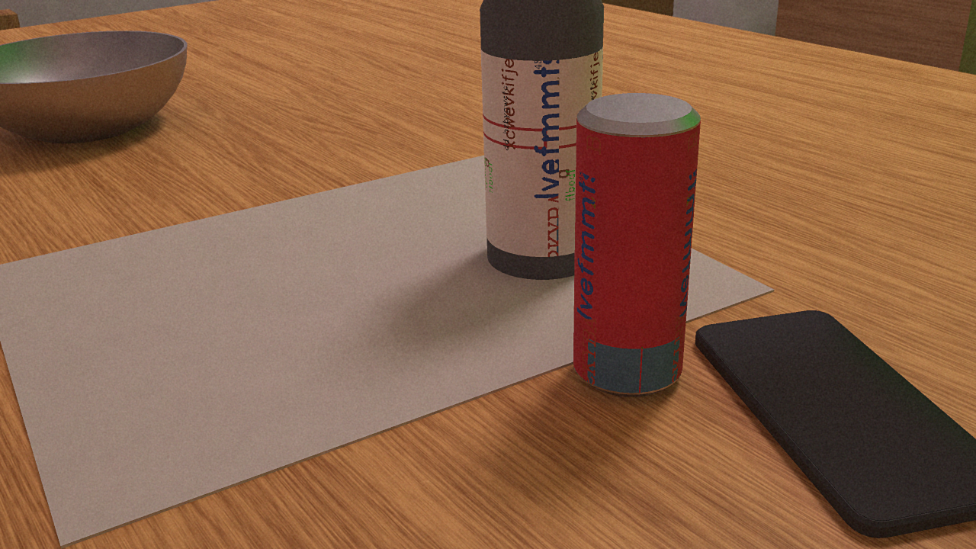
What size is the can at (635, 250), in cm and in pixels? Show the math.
Real span ≈ 13.9 cm
Opposite edges: (632, 396), (639, 93)
Span in pixels = √((639 - 632)² + (396 - 93)²) = 303 px
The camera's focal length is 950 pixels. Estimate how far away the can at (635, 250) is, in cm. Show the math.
Depth = focal length × real span / span in pixels = 950 × 13.9 / 303 = 43.6 cm
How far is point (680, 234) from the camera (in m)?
0.415
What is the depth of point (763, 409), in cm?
42.6
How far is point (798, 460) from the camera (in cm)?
39.8
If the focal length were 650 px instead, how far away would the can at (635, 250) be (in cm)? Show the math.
Depth = focal length × real span / span in pixels = 650 × 13.9 / 303 = 29.8 cm
